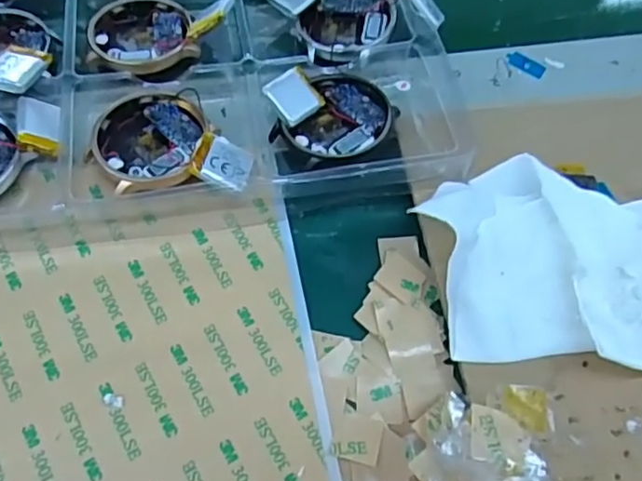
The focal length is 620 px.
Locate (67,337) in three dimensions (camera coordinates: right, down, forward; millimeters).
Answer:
(-87, 33, 207)

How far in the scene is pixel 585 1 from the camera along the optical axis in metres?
0.318

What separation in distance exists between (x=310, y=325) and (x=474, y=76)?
0.459 feet

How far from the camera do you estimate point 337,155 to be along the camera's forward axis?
0.237 metres

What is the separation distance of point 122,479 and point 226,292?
6.9cm

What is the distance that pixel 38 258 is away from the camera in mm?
216

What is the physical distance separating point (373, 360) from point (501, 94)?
0.137 meters

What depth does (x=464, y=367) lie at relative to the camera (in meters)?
0.211

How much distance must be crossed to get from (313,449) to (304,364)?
0.091ft

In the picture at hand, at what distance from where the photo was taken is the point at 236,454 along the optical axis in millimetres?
198

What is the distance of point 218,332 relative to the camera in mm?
213

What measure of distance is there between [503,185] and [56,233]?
16.6cm

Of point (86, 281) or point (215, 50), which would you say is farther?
point (215, 50)

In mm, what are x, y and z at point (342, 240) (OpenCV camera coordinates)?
(8, 0, 236)

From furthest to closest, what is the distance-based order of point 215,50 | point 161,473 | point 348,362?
point 215,50, point 348,362, point 161,473

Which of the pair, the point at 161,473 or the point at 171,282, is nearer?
the point at 161,473

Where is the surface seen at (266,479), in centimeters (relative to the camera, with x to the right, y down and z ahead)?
(-1.7, 7.5, 19.5)

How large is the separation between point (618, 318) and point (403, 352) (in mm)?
72

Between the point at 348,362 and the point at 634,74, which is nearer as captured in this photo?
the point at 348,362

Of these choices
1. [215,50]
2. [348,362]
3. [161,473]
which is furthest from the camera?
[215,50]

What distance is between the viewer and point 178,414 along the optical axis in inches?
7.93

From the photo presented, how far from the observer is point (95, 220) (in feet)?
0.737

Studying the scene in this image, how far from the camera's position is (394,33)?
269mm
